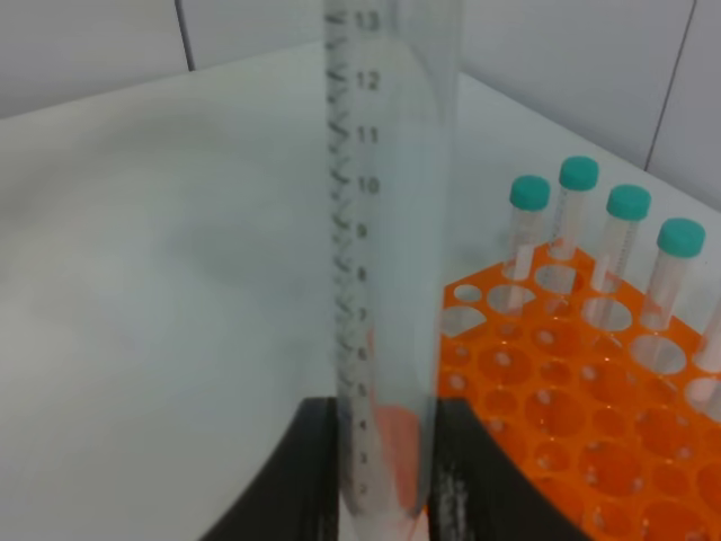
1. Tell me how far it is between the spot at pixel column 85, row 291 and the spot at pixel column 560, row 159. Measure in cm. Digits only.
41.3
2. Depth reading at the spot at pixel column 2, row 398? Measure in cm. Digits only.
41.4
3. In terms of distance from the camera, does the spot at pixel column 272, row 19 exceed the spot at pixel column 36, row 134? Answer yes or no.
yes
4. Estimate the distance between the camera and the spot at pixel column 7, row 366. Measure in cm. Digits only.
43.2
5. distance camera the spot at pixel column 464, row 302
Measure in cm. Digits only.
44.2
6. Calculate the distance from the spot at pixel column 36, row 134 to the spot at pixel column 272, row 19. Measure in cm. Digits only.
27.9
